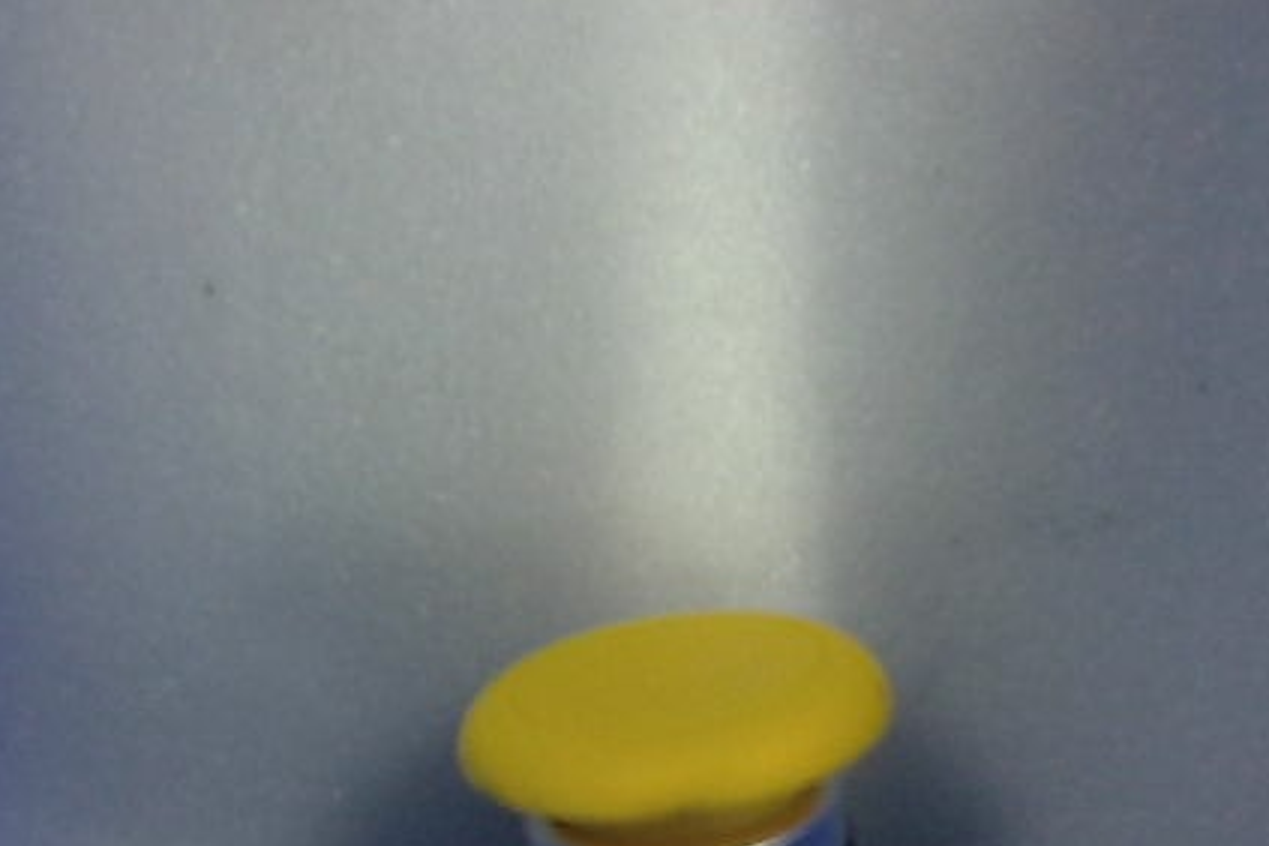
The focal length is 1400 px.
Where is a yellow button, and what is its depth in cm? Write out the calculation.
Location: (673, 733)
Opposite edges: (463, 732), (883, 732)
Span in the image = 883 − 463 = 420 px
Real span ≈ 4.0 cm
Depth = focal length × real span ÷ span in the image = 1400 × 4.0 ÷ 420 = 13.3 cm
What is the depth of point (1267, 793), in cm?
15.7
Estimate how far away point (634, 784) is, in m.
0.122
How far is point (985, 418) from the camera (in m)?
0.147
